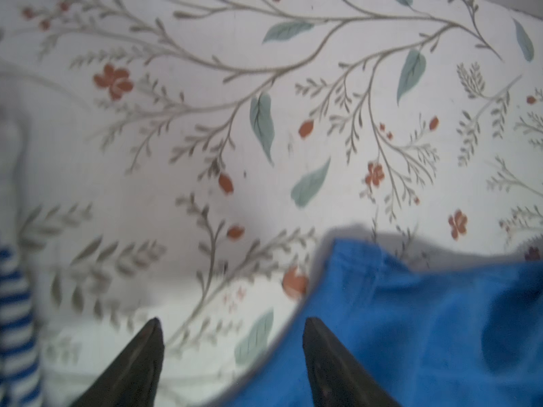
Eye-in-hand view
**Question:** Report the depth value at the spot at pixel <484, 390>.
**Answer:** 0.167 m.

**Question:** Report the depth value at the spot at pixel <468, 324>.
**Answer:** 0.163 m.

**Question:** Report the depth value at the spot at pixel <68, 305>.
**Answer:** 0.087 m.

